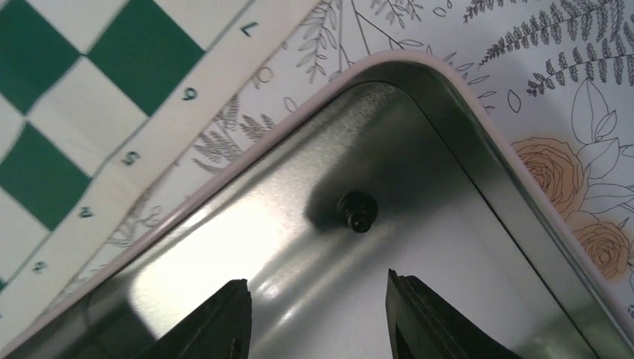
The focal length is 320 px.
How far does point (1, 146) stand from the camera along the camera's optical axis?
0.141m

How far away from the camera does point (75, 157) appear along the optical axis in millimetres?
139

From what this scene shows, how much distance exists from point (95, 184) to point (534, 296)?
199 millimetres

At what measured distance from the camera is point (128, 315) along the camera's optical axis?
0.152 meters

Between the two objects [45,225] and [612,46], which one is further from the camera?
[45,225]

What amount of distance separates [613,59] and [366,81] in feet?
0.312

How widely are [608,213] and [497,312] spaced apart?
0.202ft

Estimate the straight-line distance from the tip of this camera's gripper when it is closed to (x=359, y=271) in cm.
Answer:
4.9

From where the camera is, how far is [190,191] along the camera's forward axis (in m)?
0.141

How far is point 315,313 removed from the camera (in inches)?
5.74

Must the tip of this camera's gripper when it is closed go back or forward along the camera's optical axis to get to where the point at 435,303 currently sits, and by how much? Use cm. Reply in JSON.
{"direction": "back", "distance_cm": 2.3}

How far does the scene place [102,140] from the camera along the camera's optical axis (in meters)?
0.138

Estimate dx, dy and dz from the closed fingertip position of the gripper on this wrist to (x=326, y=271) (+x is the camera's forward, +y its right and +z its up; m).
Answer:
(0.047, 0.002, -0.006)

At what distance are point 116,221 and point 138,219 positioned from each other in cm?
1.0

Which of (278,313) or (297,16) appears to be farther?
(278,313)

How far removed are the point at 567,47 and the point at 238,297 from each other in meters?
0.149

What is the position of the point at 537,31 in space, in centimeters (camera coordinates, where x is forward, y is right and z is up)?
(12.3, 8.5, 5.8)

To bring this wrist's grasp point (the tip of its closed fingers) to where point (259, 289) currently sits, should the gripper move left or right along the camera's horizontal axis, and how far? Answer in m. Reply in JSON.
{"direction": "left", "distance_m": 0.029}

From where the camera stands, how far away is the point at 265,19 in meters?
0.127

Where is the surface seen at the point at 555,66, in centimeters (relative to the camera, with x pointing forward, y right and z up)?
(12.5, 9.3, 4.5)

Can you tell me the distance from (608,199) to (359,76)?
4.53 inches

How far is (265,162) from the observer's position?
13.7cm

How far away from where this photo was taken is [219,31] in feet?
0.422

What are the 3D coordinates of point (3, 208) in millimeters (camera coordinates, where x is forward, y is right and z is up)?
(146, -145, -12)
